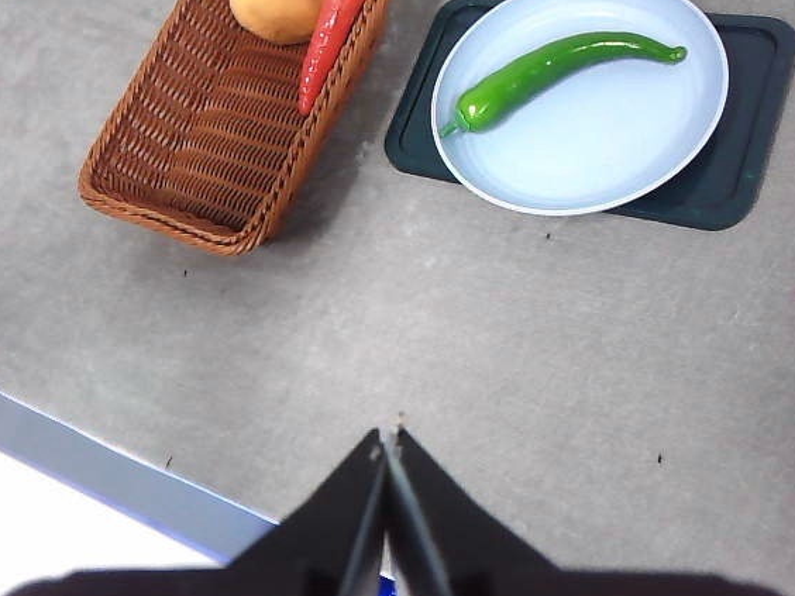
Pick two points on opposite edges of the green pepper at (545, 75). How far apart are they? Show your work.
Actual size ≈ 14.1 cm
Edge pixels: (456, 107), (651, 39)
Size in pixels = √((651 - 456)² + (107 - 39)²) = 207 px
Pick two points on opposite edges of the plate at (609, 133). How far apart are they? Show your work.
Actual size ≈ 19.4 cm
Edge pixels: (433, 100), (725, 100)
Size in pixels = 725 - 433 = 292 px
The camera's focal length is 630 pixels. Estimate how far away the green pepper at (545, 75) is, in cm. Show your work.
Distance = focal length · actual size / size in pixels = 630 · 14.1 / 207 = 42.9 cm
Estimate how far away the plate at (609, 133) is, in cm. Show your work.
Distance = focal length · actual size / size in pixels = 630 · 19.4 / 292 = 41.9 cm
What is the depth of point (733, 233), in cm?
40.8
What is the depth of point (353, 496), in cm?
9.8
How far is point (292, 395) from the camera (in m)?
0.473
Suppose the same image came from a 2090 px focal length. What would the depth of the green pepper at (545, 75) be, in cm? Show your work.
Distance = focal length · actual size / size in pixels = 2090 · 14.1 / 207 = 142.4 cm
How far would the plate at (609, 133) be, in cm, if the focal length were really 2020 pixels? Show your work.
Distance = focal length · actual size / size in pixels = 2020 · 19.4 / 292 = 134.2 cm
